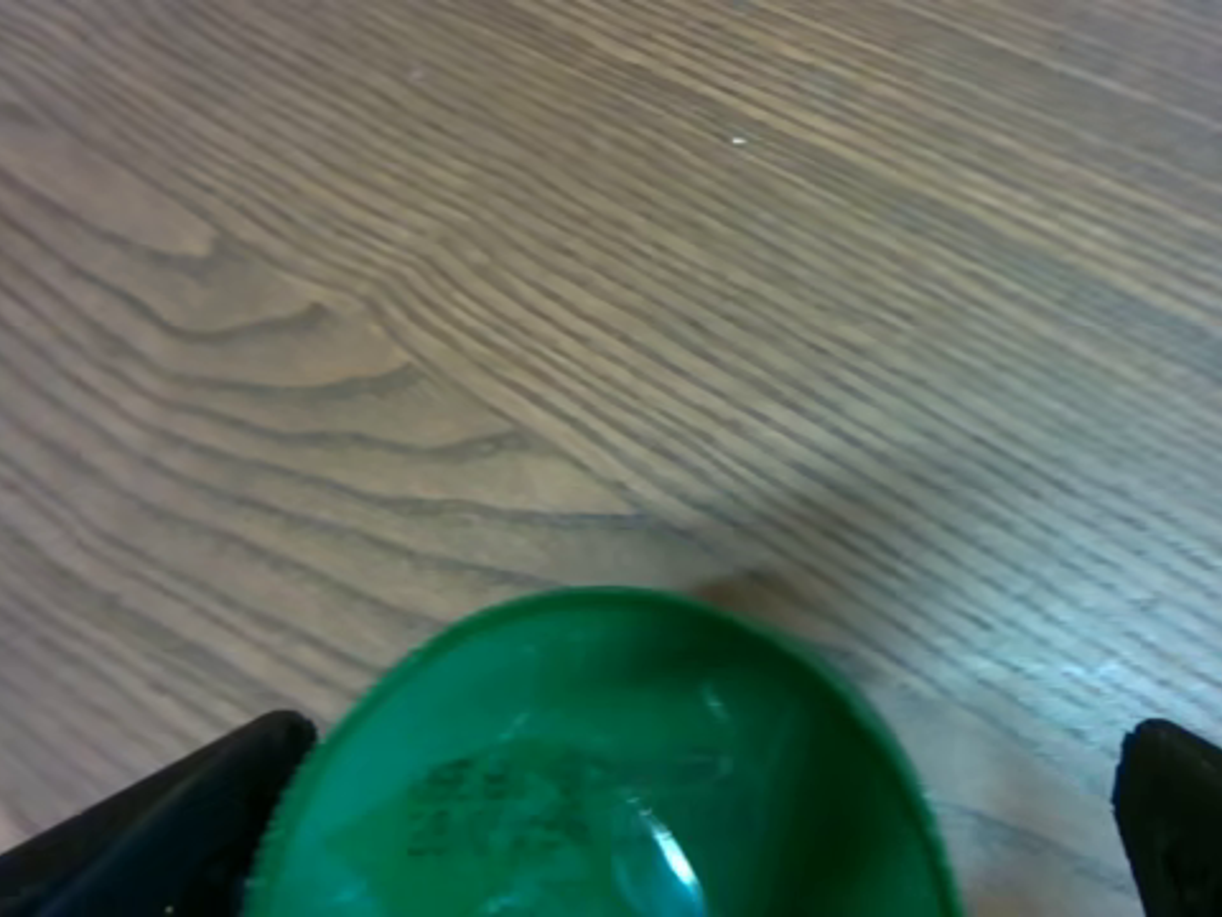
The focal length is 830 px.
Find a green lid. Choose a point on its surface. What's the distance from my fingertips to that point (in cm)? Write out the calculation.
Where the fingertips would meet: at (724, 758), depth ≈ 9.5 cm
Green lid: at (607, 762), depth ≈ 7.6 cm
Forward = object depth - fingertip depth = 7.6 - 9.5 = -1.9 cm
Right of the fingertips ≈ -1.1 cm
Down from the fingertips ≈ -0.7 cm
Total distance = √(forward² + right² + down²) = √((-1.9)² + (-1.1)² + (-0.7)²) = 2.3 cm
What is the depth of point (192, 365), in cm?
19.6
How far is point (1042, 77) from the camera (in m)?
0.186
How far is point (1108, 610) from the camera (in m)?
0.153
